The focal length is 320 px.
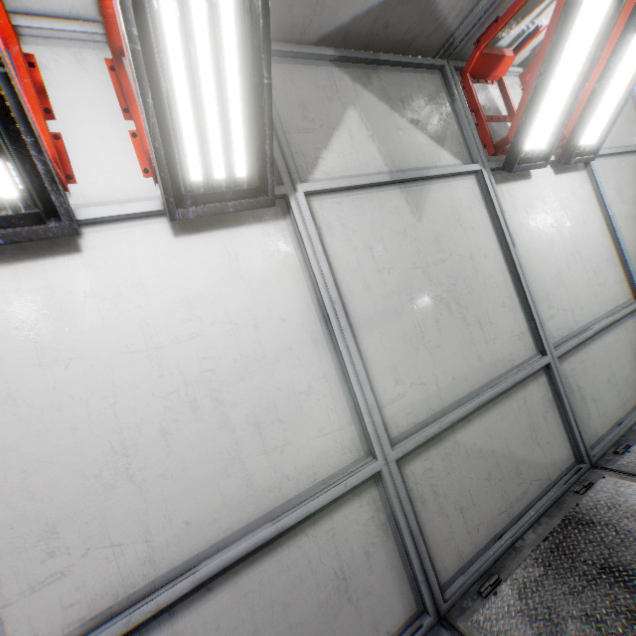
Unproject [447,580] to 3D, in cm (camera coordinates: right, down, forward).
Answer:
(88, 179, 216)

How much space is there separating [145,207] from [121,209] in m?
0.11

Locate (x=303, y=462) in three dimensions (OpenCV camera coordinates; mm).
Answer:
(-86, 858, 1888)

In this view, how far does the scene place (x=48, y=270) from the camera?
1531 mm

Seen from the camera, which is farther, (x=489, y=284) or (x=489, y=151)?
(x=489, y=151)

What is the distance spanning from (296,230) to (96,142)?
1172 mm

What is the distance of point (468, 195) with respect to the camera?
288 cm

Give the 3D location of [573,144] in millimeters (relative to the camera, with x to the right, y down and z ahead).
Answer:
(2659, -1802, 3305)

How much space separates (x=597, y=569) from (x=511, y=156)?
10.5 ft

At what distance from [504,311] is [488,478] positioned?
139 centimetres

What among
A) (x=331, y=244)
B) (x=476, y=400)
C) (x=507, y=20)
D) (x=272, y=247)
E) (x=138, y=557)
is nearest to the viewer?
(x=138, y=557)

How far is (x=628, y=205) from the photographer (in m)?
4.16

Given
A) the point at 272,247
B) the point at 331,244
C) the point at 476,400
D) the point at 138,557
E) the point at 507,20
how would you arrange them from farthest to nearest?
the point at 507,20 > the point at 476,400 > the point at 331,244 > the point at 272,247 > the point at 138,557

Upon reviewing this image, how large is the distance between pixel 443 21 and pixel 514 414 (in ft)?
10.8

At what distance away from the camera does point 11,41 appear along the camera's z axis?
1.57 meters

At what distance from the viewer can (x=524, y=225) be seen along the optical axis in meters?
3.16

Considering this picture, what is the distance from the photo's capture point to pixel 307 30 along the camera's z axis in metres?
2.28

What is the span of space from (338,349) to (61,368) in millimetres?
1454

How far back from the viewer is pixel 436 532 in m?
2.19

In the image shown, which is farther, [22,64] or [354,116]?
[354,116]

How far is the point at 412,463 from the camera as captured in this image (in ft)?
7.20

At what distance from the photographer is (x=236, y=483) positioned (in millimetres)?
1721

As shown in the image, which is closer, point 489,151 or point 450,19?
point 450,19
